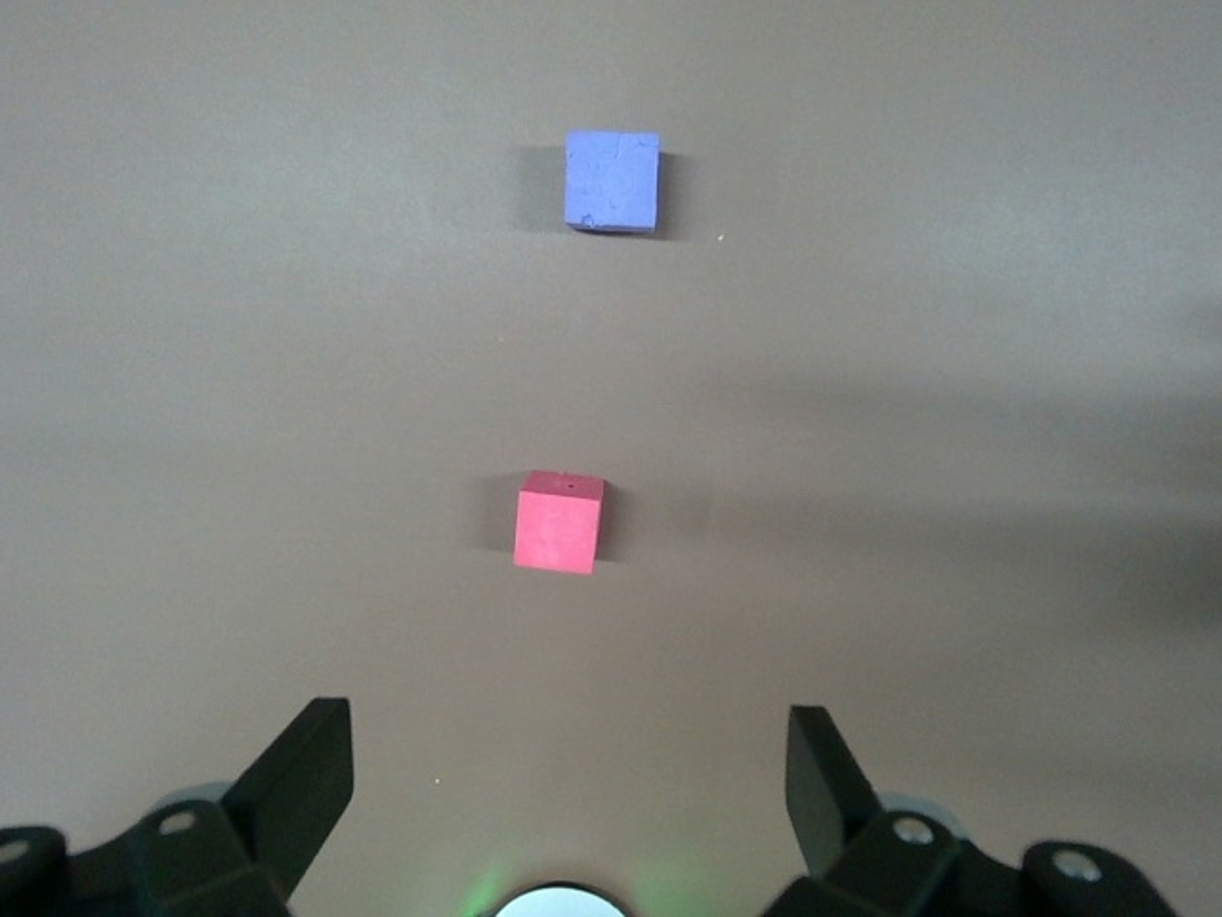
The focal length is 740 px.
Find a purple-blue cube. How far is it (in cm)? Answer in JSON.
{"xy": [611, 182], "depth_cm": 48.8}
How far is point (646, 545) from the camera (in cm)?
61.2
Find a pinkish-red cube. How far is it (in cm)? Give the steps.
Location: (558, 526)
Edges: (552, 569), (564, 475)
Apparent span = √((564 - 552)² + (569 - 475)²) = 95 px
Real span ≈ 7.4 cm
Distance from the camera = focal length · real span / apparent span = 740 · 7.4 / 95 = 57.6 cm
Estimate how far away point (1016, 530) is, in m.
0.60
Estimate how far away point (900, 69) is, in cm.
51.8
